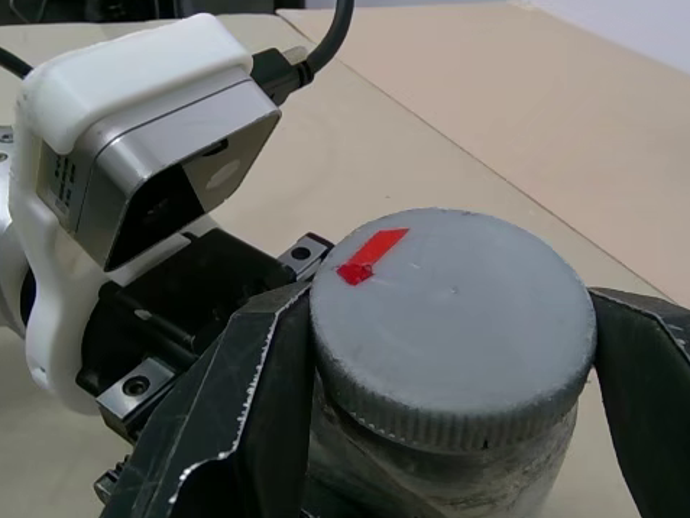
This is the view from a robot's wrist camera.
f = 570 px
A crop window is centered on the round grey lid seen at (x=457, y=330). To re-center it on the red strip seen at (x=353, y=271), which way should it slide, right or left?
Left.
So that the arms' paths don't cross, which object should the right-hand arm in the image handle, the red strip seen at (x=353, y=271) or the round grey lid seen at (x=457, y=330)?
The round grey lid.
